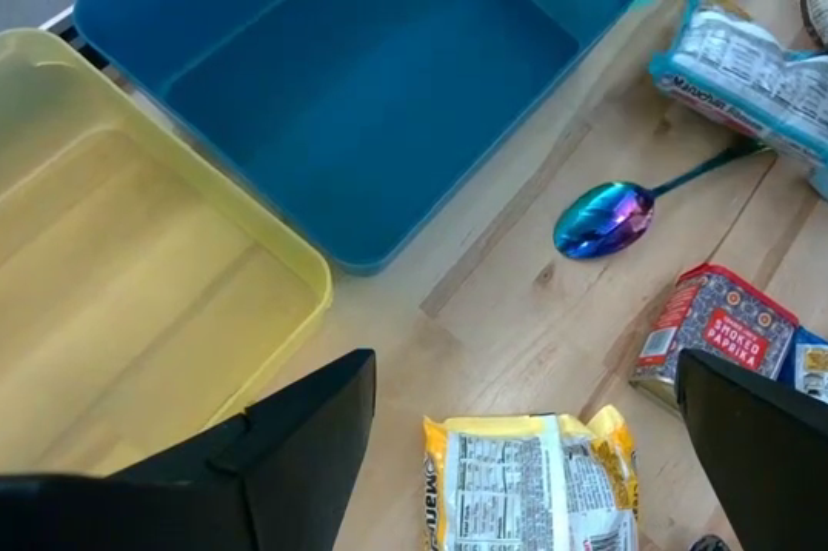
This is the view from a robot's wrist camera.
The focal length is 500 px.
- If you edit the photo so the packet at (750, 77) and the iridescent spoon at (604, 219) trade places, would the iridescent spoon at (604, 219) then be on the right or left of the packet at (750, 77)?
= right
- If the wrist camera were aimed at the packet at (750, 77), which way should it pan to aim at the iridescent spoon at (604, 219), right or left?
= left
